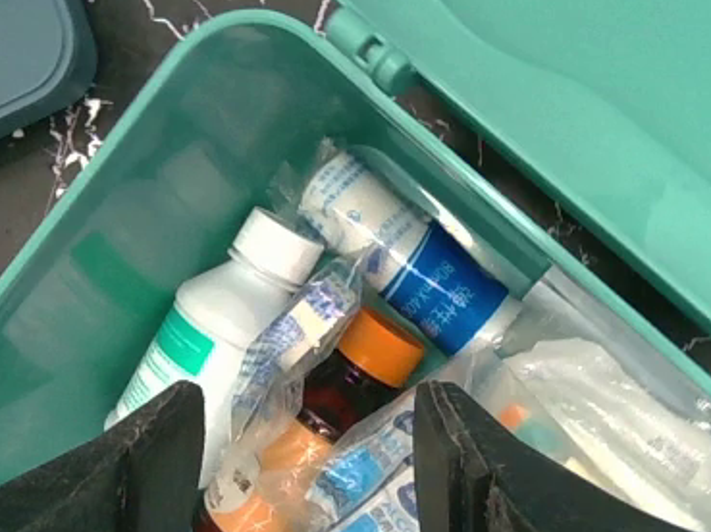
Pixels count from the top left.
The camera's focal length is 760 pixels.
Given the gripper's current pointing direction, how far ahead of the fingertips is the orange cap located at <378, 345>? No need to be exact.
around 7 centimeters
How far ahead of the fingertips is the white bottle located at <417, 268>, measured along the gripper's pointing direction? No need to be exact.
around 9 centimeters
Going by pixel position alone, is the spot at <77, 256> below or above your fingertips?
above
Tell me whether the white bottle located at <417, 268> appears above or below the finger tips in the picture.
above
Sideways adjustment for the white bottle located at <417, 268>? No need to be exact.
3 centimeters right
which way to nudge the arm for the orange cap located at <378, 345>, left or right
right
